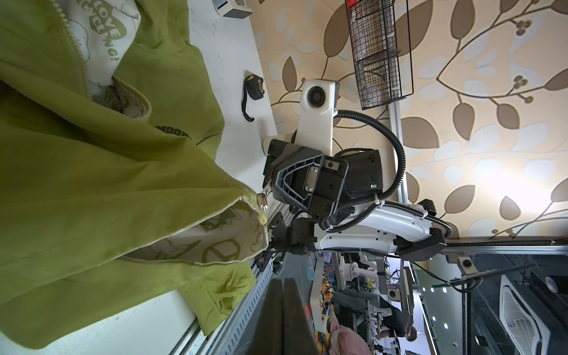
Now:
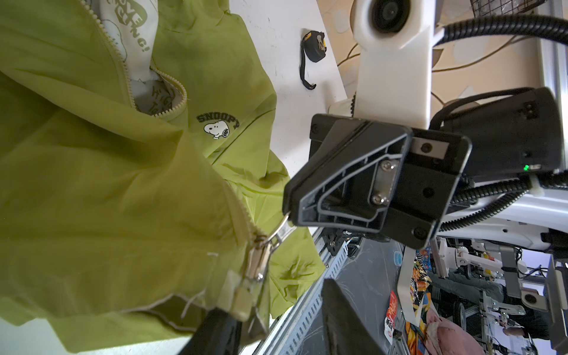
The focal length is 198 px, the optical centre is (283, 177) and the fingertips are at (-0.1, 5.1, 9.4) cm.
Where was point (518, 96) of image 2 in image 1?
[368, 152]
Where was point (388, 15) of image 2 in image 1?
[316, 98]
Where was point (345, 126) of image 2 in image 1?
[293, 147]
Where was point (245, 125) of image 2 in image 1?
[195, 143]
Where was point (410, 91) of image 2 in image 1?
[323, 136]
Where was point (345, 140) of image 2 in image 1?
[295, 152]
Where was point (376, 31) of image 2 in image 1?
[310, 103]
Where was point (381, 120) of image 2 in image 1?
[310, 147]
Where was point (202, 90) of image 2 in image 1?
[157, 104]
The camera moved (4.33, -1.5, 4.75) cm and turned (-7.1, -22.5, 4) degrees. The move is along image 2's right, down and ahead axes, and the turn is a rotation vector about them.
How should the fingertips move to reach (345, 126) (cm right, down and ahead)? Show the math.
In image 1: (293, 147)
Lens distortion: small
Corrected for the turn = (293, 147) rotated by (7.1, 22.5, -4) degrees = (375, 113)
Parallax in x = 375 - 345 = 30 px
Pixels from centre = 375 - 283 = 92 px
Depth = (focal length * move right - pixels from centre * move ahead) / parallax = (198 * 4.33 - 92 * 4.75) / 30 = (857.34 - 437) / 30 = 420.34 / 30 = 14.0 cm
Right of the camera: about 4.4 cm
Down from the camera: about -3.4 cm
Offset = (right, down, depth) - fingertips = (4.4, -3.4, 14.0) - (-0.1, 5.1, 9.4) = (4.5, -8.5, 4.6) cm
Between the fingers? no
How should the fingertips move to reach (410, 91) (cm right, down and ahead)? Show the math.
In image 1: (323, 136)
Lens distortion: small
Corrected for the turn = (323, 136) rotated by (7.1, 22.5, -4) degrees = (415, 93)
Parallax in x = 415 - 410 = 5 px, too small to triangulate
Depth: about 12.7 cm
Right of the camera: about 8.1 cm
Down from the camera: about -5.2 cm
Offset = (right, down, depth) - fingertips = (8.1, -5.2, 12.7) - (-0.1, 5.1, 9.4) = (8.2, -10.3, 3.3) cm
Between the fingers? no
